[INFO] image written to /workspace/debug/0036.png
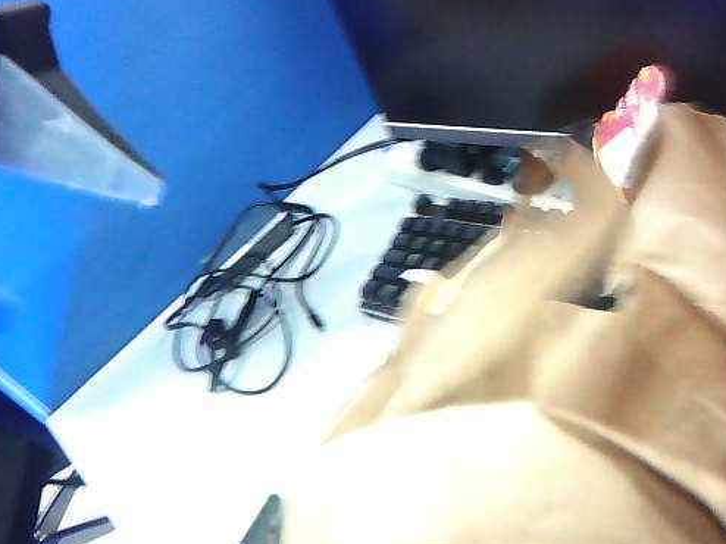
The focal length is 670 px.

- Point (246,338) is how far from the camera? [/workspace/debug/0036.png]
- 27.1 in
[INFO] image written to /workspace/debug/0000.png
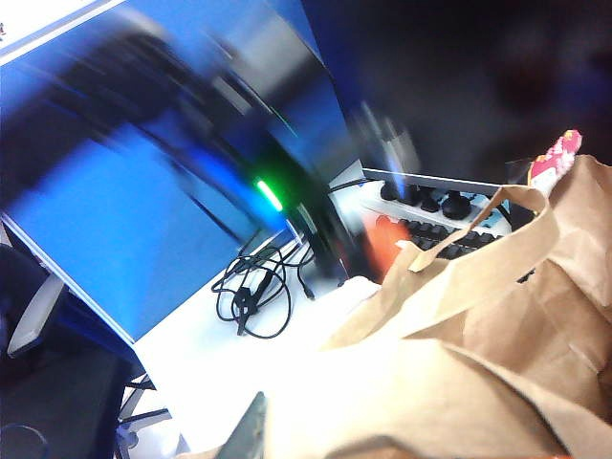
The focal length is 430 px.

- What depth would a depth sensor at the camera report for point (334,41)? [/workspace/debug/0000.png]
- 18.9 in
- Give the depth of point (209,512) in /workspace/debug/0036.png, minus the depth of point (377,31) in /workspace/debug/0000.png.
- 5.1 in
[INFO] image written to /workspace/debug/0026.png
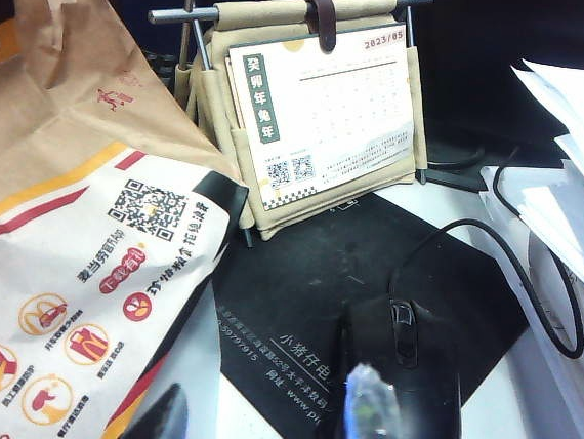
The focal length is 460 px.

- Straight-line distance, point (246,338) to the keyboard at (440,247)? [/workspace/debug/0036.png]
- 8.8 in
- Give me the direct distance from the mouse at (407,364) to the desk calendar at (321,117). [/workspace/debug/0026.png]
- 7.8 in
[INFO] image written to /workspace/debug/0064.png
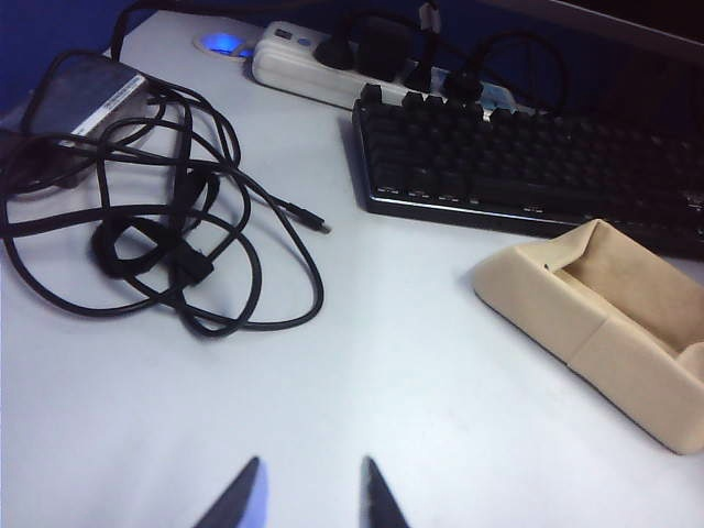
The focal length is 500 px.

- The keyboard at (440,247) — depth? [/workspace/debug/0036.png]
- 24.1 in
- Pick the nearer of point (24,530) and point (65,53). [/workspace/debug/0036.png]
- Point (65,53)
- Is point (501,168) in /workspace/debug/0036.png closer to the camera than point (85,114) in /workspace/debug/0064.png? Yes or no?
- No
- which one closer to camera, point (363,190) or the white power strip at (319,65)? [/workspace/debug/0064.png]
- Point (363,190)
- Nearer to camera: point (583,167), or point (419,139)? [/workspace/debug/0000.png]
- Point (583,167)
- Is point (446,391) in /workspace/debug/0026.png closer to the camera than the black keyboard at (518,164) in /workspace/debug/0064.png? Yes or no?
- Yes
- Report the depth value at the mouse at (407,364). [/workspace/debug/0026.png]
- 8.7 in
